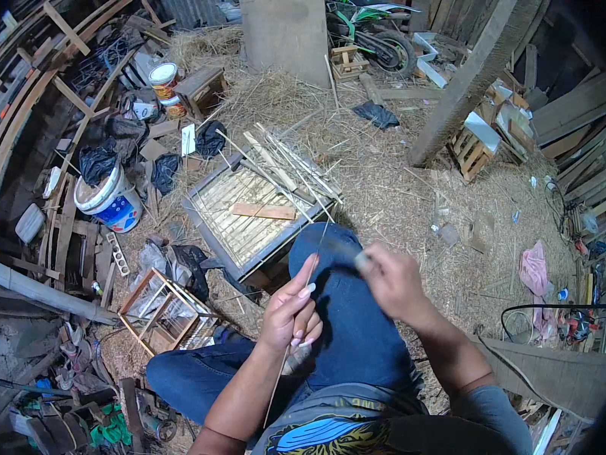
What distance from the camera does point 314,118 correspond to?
1.18 meters

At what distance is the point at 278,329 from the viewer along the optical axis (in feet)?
0.95

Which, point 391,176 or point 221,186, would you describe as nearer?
point 221,186

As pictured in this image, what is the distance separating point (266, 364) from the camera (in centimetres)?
31.7

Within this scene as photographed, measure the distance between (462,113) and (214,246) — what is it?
0.93 m

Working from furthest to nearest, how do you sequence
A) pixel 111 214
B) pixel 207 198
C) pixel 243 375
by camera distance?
pixel 111 214 > pixel 207 198 > pixel 243 375

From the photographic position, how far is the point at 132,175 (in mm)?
994

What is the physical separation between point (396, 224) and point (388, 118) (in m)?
0.59

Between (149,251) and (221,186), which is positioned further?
(149,251)

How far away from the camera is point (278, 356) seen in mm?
313

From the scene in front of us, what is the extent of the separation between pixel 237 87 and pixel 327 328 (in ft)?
4.45

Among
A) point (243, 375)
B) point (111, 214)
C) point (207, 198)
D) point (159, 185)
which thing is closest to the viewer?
point (243, 375)

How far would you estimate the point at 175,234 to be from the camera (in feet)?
3.26

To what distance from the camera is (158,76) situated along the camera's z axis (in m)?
0.94

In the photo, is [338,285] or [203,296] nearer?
[338,285]

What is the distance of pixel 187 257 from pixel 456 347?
3.345 feet

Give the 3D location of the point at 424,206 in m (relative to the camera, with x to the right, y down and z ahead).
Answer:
(0.568, -0.101, 0.979)

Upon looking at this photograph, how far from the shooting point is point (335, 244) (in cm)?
40.3

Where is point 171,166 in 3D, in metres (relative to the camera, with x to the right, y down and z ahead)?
(-0.718, -0.340, 1.107)

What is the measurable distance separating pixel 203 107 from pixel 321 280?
4.300 ft

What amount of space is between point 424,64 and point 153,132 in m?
1.99

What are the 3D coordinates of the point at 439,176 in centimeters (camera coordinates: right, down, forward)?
(68.4, -25.8, 100.1)

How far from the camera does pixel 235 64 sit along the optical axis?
1269 millimetres
